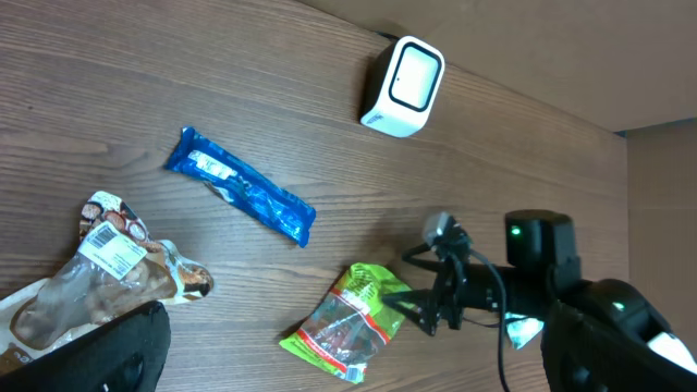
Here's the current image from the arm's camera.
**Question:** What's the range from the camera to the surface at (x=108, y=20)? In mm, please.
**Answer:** Approximately 394 millimeters.

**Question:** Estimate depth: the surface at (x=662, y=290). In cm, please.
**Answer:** Approximately 86.5 centimeters.

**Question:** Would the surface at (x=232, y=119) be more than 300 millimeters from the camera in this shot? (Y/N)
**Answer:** Y.

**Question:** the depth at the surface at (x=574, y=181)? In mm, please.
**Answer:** Approximately 819 millimeters.

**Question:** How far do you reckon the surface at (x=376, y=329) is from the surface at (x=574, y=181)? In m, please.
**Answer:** Approximately 0.629 meters.

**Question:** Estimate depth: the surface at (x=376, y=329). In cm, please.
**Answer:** Approximately 48.7 centimeters.

